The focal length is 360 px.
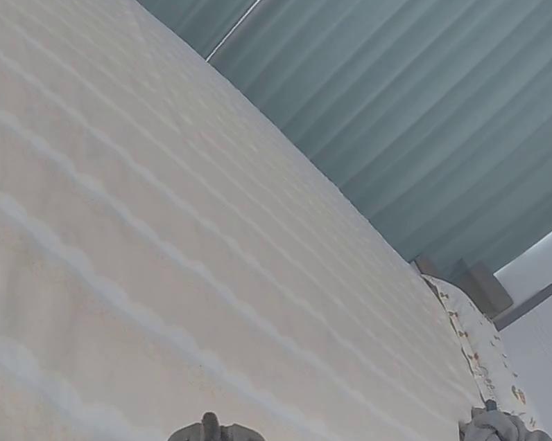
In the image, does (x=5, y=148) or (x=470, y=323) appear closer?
(x=5, y=148)

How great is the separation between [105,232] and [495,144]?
1.75m

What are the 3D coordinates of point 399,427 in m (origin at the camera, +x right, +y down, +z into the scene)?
(0.161, 0.253, 0.403)

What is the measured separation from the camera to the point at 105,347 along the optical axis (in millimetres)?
179

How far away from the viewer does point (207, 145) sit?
52.8 cm

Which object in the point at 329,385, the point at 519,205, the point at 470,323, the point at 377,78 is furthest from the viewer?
the point at 519,205

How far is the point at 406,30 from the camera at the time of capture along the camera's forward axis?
1.33 m

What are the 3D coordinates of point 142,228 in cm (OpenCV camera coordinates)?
(-10.8, 0.5, 27.9)

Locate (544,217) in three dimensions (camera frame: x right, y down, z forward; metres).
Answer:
(1.412, -0.039, 1.701)

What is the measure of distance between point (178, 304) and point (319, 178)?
0.87 metres

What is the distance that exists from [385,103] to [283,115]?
428mm

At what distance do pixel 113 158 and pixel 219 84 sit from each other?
2.331 ft

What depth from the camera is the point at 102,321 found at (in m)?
0.19

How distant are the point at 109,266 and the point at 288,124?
136.1 centimetres

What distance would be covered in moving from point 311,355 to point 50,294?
0.861 feet

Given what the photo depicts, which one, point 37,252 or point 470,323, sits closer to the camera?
point 37,252

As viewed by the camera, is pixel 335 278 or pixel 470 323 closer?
pixel 335 278

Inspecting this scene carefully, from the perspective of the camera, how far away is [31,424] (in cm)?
11.9

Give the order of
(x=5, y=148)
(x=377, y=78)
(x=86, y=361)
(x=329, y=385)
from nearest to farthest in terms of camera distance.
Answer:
(x=86, y=361)
(x=5, y=148)
(x=329, y=385)
(x=377, y=78)

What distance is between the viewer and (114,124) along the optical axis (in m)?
0.35

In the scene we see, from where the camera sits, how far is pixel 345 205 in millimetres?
1152

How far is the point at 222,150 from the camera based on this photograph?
1.882ft

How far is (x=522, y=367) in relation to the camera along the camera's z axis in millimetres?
1366
